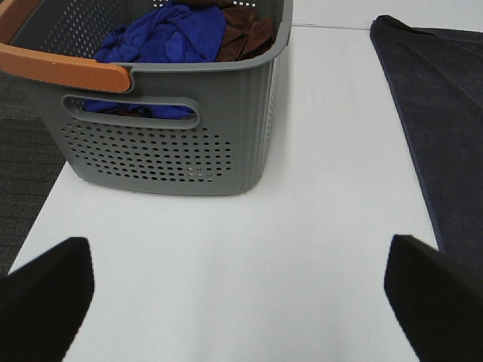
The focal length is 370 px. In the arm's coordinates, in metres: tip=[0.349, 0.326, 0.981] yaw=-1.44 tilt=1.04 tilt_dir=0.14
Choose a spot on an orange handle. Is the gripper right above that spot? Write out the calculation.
Orange handle: pixel (64, 72)
Where the gripper would land: below the image
Offset right in the image ~ -0.136 m
Offset up in the image ~ 0.189 m
Image right, in the arm's axes = (cos(yaw), sin(yaw)) = (cos(-1.44), sin(-1.44)) = (0.130, -0.991)
Image up, in the arm's axes = (-sin(yaw), cos(yaw)) = (0.991, 0.130)
Move = offset right * image right + offset up * image up = -0.136 * (0.130, -0.991) + 0.189 * (0.991, 0.130) = (0.170, 0.159) m
Target = tip + move = (0.349, 0.326) + (0.170, 0.159) = (0.519, 0.485) m
Distance to move = sqrt(0.170**2 + 0.159**2) = 0.233 m
Lined up (within 0.02 m)? 0.233 >= 0.02, so no
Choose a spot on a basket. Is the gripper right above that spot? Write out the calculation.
Basket: pixel (170, 113)
Where the gripper would land: below the image
Offset right in the image ~ -0.079 m
Offset up in the image ~ 0.271 m
Image right, in the arm's axes = (cos(yaw), sin(yaw)) = (cos(-1.44), sin(-1.44)) = (0.130, -0.991)
Image up, in the arm's axes = (-sin(yaw), cos(yaw)) = (0.991, 0.130)
Move = offset right * image right + offset up * image up = -0.079 * (0.130, -0.991) + 0.271 * (0.991, 0.130) = (0.258, 0.114) m
Target = tip + move = (0.349, 0.326) + (0.258, 0.114) = (0.607, 0.440) m
Distance to move = sqrt(0.258**2 + 0.114**2) = 0.282 m
Lined up (within 0.02 m)? 0.282 >= 0.02, so no
